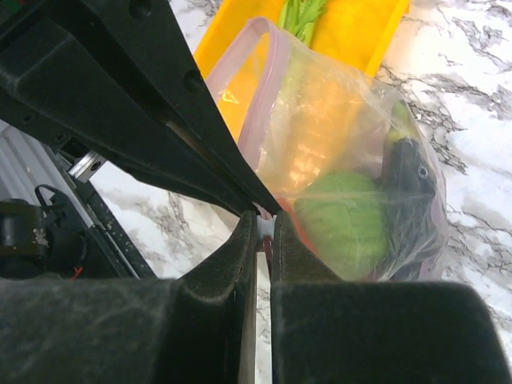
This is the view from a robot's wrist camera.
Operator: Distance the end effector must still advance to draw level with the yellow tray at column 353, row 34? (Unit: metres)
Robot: 0.392
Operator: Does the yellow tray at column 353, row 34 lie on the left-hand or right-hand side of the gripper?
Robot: right
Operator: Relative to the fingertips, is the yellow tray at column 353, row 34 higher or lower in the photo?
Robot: higher
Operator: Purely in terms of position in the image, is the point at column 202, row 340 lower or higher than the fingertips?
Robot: lower
